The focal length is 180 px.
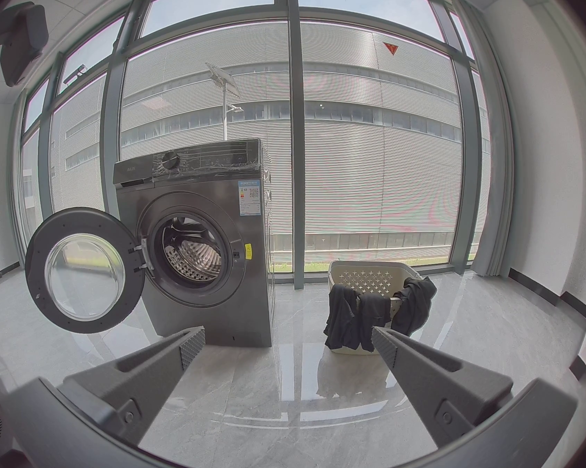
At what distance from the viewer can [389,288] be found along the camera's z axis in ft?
2.667

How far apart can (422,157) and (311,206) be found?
3.154ft

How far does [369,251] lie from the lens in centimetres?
134.7

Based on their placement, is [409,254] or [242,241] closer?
[242,241]

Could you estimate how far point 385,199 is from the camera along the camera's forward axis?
123.7 cm

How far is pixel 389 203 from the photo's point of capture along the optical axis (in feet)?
4.092

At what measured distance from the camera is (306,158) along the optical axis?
3.734ft

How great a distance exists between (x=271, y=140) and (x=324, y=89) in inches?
19.79

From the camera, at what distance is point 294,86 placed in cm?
88.1

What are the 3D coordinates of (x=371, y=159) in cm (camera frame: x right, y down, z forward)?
(54.4, -51.9, 115.4)

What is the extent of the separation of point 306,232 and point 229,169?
2.779ft

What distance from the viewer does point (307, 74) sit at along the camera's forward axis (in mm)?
959

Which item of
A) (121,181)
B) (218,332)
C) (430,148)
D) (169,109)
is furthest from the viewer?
(430,148)

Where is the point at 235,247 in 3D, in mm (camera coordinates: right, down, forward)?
(-192, 46, 584)

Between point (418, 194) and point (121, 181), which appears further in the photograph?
point (418, 194)

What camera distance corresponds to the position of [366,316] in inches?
21.81

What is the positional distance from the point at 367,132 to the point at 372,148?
0.117 m

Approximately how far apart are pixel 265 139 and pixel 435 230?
1.544 meters

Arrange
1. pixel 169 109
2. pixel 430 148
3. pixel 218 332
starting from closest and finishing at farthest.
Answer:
1. pixel 218 332
2. pixel 169 109
3. pixel 430 148

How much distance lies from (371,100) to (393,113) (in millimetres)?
191

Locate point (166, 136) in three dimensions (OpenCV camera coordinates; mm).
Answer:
(-905, -719, 1035)

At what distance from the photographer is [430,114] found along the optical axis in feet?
3.467

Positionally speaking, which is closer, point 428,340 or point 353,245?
point 428,340
